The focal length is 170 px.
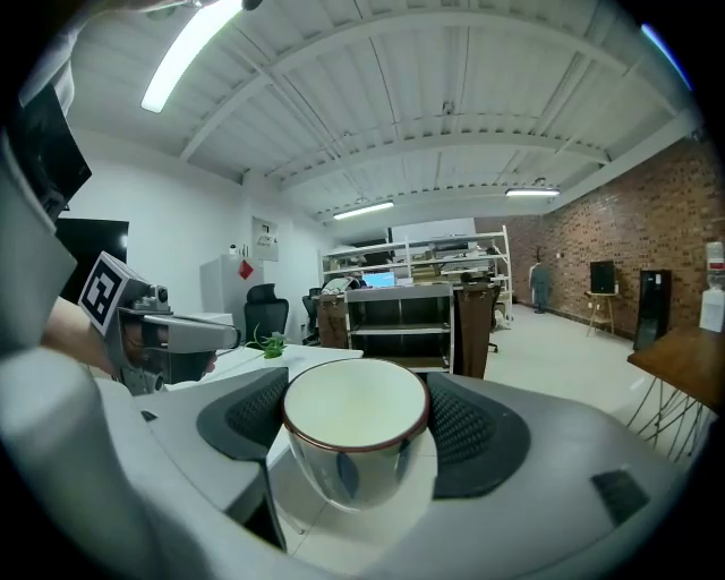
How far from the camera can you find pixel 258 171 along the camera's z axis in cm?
201.2

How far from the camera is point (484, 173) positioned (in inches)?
90.63

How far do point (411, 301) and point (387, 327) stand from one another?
1.371 feet

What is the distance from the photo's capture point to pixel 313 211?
3721 mm

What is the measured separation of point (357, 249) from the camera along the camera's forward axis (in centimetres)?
356.1

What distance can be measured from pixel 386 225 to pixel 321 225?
1625 mm

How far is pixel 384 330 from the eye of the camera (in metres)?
1.212

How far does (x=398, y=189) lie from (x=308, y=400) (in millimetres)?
3671

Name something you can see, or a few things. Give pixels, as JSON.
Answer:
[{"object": "cart", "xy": [403, 323]}, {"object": "cup", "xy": [352, 421]}]

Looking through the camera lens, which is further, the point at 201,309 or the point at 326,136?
the point at 326,136

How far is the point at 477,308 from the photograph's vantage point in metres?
1.011

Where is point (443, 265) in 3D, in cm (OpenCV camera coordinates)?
(169.2, -44.6, 316.8)

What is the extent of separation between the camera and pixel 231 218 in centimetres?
185.7

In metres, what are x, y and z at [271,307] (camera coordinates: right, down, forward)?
(-0.756, 0.170, 1.392)

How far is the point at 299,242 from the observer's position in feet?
10.714

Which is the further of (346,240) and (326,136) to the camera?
(346,240)

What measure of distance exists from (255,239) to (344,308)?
1.679m

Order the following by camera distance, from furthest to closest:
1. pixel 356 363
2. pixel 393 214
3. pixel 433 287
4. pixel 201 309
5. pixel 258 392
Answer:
pixel 393 214 > pixel 201 309 > pixel 433 287 > pixel 356 363 > pixel 258 392
